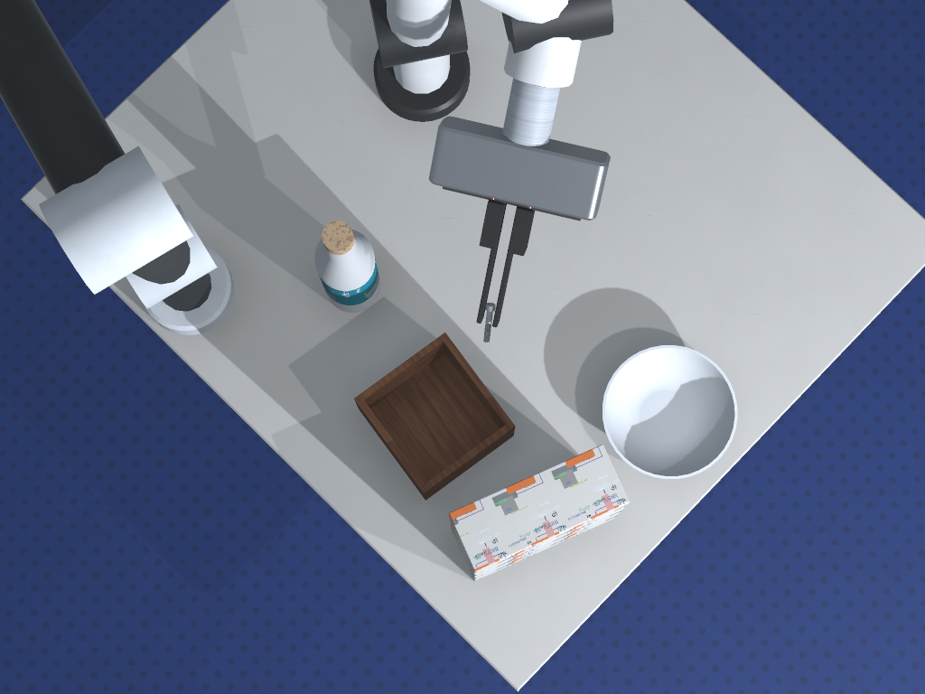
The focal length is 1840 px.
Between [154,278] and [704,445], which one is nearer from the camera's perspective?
[154,278]

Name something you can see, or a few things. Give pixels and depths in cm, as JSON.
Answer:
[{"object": "box", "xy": [538, 512], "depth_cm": 174.6}, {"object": "bottle", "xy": [347, 267], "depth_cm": 181.7}]

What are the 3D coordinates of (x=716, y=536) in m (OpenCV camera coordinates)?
(0.356, 0.265, 2.576)

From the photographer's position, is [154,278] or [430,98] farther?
[430,98]

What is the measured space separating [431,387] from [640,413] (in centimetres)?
22.4

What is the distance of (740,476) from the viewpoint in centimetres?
259.0

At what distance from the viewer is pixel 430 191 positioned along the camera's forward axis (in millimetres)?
2004

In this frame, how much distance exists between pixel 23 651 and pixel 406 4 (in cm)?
132.6

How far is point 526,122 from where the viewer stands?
63.47 inches

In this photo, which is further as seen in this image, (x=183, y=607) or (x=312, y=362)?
(x=183, y=607)

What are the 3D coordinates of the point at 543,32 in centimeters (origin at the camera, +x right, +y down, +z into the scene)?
(6.9, -26.7, 156.2)

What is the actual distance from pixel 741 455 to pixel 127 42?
1.226m

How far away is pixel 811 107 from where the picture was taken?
2.682 m

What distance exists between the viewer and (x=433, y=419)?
195.8 centimetres

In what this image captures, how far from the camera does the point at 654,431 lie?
1954 millimetres

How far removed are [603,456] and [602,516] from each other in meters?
0.070

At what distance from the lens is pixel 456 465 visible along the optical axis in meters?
1.872

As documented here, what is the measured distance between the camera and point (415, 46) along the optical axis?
1.821m
